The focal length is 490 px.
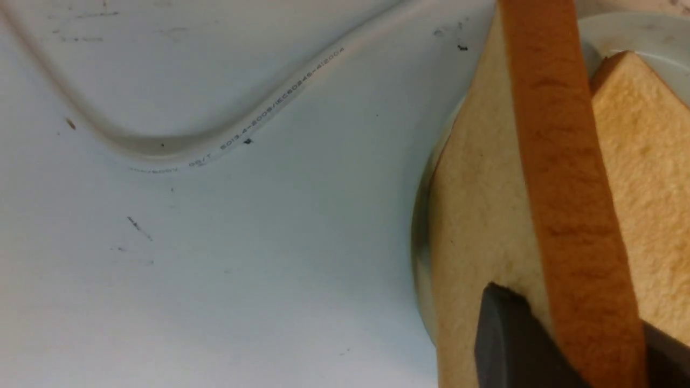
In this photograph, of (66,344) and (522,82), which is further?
(66,344)

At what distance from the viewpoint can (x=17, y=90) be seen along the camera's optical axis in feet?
0.68

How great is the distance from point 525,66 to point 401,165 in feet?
0.40

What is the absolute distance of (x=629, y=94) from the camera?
20.3cm

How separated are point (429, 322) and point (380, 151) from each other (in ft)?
0.27

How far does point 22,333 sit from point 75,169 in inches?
3.13

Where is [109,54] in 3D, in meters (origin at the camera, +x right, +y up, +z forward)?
(-0.101, 0.062, 0.208)

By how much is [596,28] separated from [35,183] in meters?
0.26

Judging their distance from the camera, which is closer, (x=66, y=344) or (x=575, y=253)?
(x=575, y=253)

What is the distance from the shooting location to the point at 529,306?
4.02 inches

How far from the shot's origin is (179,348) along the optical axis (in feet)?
0.74

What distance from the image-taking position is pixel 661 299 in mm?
211

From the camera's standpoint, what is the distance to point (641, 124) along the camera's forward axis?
0.668ft

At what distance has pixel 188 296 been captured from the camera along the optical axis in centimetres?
22.2

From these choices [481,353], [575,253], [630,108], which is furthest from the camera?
[630,108]

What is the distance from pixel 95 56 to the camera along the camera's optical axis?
208 millimetres

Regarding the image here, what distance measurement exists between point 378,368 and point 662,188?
0.15m

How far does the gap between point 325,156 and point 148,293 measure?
0.332ft

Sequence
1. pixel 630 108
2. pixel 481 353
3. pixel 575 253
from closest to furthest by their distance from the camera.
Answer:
pixel 575 253 < pixel 481 353 < pixel 630 108

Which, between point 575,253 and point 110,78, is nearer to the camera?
point 575,253

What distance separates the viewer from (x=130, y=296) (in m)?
0.22

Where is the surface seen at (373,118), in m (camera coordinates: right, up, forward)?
(0.012, 0.036, 0.218)

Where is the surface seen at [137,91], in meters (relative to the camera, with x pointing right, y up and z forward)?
(-0.090, 0.047, 0.210)
